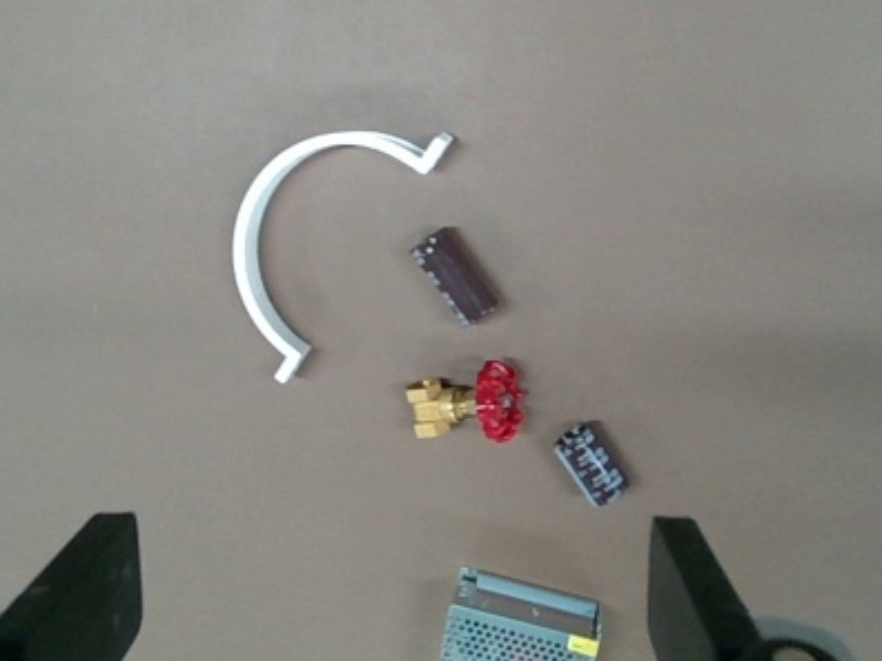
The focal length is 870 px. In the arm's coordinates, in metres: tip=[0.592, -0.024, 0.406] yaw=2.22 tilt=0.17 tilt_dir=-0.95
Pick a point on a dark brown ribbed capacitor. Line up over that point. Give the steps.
Dark brown ribbed capacitor: at (455, 272)
Going straight down, the gripper lands at: (538, 280)
Error right in the image: about -0.051 m
Error up in the image: about 0.007 m
Image right, in the arm's axes = (cos(yaw), sin(yaw)) = (cos(2.22), sin(2.22)) = (-0.605, 0.797)
Image up, in the arm's axes = (-sin(yaw), cos(yaw)) = (-0.797, -0.605)
Move = error right * image right + error up * image up = -0.051 * (-0.605, 0.797) + 0.007 * (-0.797, -0.605) = (0.025, -0.045) m
Target = tip + move = (0.592, -0.024) + (0.025, -0.045) = (0.617, -0.069) m
Length of the move = sqrt(0.025^2 + (-0.045)^2) = 0.051 m
Lined up to begin with (within 0.02 m)? 0.051 >= 0.02, so no
